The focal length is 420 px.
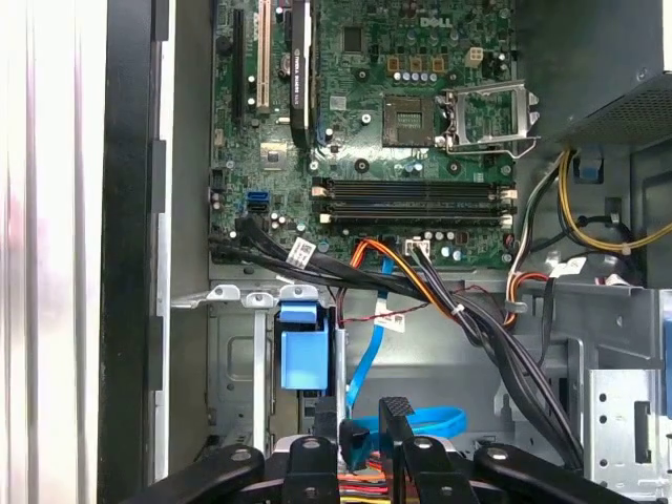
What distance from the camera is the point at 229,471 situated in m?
0.098

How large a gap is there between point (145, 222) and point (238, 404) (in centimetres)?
21.4

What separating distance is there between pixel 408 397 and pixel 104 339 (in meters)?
0.250

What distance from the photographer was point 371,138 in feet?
1.100

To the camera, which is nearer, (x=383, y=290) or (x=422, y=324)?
(x=383, y=290)

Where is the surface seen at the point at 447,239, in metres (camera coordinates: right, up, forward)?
(0.092, 0.013, 0.334)

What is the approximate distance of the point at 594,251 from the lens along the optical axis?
305mm

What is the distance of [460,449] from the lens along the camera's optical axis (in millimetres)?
339

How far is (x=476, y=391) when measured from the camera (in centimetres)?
35.0

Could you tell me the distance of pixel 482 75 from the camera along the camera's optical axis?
33.9cm

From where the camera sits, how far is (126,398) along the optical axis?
6.70 inches

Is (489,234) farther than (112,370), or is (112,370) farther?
(489,234)

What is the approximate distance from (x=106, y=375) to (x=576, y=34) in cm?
33.4

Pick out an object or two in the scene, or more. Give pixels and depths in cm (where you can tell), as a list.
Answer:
- bracket (306,358): 18.9 cm
- flat blue disk wire (356,435)

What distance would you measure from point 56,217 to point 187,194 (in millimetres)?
157

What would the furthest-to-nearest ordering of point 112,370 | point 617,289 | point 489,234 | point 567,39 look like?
point 489,234, point 567,39, point 617,289, point 112,370

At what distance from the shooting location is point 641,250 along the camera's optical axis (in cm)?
32.8

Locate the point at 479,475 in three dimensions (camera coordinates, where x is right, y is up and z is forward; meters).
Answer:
(0.038, -0.057, 0.108)
